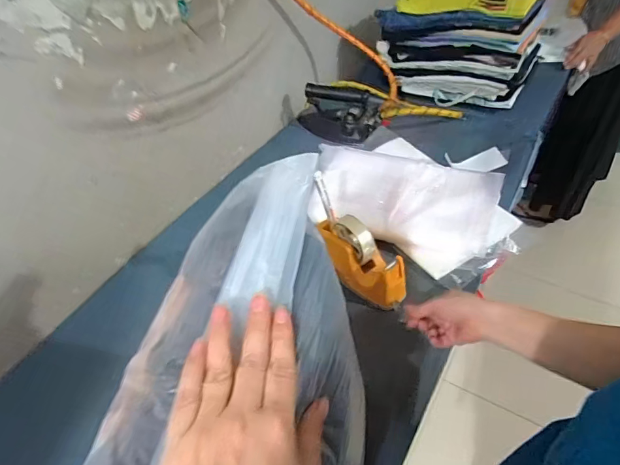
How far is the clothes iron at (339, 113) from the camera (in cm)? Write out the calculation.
Opposite edges: (297, 117), (381, 117)
Real size parallel to the image plane ≈ 21.2 cm
Size in pixels = 381 − 297 = 84 px
Focal length ≈ 410 px
Depth = focal length × real size ÷ size in pixels = 410 × 21.2 ÷ 84 = 103.5 cm
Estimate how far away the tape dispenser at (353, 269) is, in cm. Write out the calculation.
Opposite edges: (317, 226), (405, 298)
Real size parallel to the image plane ≈ 19.4 cm
Size in pixels = √((405 − 317)² + (298 − 226)²) = 114 px
Depth = focal length × real size ÷ size in pixels = 410 × 19.4 ÷ 114 = 69.8 cm
